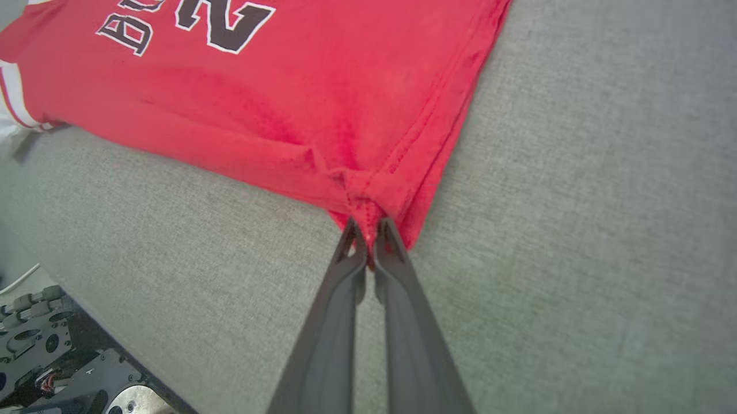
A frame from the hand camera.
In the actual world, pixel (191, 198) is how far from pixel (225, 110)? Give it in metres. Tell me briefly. Close to 0.057 m.
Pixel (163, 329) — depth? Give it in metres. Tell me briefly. Maybe 0.159 m.
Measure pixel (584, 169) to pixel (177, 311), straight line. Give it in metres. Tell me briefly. Close to 0.222 m.
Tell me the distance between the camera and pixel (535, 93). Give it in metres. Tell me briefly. 0.142 m.
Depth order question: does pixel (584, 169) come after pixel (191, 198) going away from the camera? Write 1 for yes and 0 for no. 0
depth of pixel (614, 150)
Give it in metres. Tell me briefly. Looks like 0.128 m.
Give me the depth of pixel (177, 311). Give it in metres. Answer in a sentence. Its depth is about 0.156 m.
